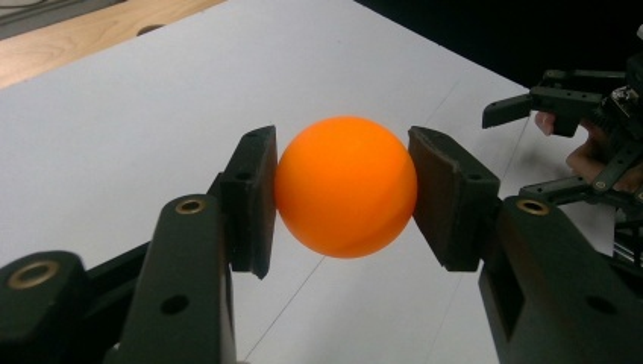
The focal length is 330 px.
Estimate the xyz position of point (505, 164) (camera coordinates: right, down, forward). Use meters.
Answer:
(0.190, -0.018, 0.338)

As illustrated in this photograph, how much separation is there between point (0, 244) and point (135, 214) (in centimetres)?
7.6

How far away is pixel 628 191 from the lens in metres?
0.228

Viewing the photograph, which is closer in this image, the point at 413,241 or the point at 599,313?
the point at 599,313

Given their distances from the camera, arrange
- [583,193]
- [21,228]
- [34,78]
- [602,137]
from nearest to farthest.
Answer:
[21,228]
[583,193]
[602,137]
[34,78]

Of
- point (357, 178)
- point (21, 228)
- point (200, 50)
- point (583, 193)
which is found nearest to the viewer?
point (357, 178)

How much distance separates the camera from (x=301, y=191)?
3.71 inches

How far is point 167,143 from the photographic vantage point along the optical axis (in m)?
0.274

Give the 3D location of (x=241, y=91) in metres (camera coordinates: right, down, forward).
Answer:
(-0.080, -0.091, 0.331)

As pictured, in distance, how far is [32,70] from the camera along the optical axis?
328mm

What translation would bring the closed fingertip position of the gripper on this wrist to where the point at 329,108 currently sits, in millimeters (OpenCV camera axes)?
(4, -72, 233)

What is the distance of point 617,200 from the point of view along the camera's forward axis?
0.226 m

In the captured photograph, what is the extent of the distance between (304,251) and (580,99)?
252 mm

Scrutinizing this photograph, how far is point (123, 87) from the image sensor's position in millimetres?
305

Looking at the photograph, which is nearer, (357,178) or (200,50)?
(357,178)

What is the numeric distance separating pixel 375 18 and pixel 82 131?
39.8cm

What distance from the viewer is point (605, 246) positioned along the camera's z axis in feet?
0.975

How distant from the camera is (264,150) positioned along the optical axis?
0.096 metres

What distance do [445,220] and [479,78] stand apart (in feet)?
1.351

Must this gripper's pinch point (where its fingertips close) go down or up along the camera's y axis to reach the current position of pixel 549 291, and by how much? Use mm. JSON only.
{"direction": "down", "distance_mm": 23}

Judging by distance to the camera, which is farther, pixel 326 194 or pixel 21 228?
pixel 21 228

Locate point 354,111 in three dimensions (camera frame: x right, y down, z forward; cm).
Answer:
(3.4, -7.4, 34.6)

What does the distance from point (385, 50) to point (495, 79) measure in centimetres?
15.0

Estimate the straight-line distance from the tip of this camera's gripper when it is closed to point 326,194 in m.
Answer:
0.019

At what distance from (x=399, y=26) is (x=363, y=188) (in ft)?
1.514

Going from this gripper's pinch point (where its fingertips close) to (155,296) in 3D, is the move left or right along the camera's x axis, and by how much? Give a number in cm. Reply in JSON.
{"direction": "left", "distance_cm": 3.1}

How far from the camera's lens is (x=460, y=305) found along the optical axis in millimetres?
236
